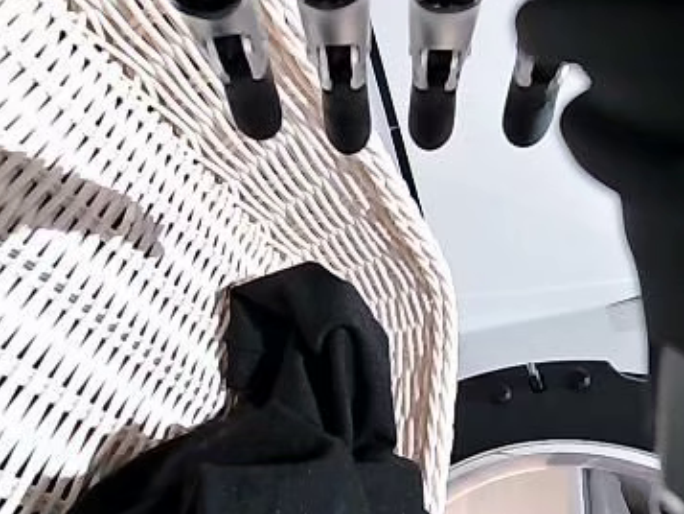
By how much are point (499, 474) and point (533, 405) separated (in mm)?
78

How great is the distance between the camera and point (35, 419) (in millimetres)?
180

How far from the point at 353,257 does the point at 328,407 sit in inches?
4.15

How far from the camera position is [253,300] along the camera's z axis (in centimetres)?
24.3

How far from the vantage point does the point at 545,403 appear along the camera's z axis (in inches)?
14.87

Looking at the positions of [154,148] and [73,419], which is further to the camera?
[154,148]

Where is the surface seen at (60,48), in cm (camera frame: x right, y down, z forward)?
(-9.5, -7.0, 21.4)

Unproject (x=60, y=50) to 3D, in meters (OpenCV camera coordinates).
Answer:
(-0.095, -0.069, 0.214)

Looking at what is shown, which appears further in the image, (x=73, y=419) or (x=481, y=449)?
(x=481, y=449)

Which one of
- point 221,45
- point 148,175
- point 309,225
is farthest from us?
point 309,225

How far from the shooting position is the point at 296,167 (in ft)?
0.90

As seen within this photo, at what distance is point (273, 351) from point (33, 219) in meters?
0.10

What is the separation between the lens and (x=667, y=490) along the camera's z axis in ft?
0.26

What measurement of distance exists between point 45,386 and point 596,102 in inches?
7.03

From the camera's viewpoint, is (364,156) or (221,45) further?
(364,156)

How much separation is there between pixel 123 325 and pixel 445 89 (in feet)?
0.45

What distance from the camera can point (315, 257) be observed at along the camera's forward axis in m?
0.31

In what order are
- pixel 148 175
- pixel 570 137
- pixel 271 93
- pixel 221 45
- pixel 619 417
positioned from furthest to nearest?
pixel 619 417
pixel 148 175
pixel 271 93
pixel 221 45
pixel 570 137

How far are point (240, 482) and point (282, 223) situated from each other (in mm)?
171

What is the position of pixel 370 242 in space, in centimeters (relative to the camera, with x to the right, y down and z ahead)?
(1.5, -0.7, 30.4)

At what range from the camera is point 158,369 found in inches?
8.72

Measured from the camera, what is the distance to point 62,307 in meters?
0.20

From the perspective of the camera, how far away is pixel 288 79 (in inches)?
9.69
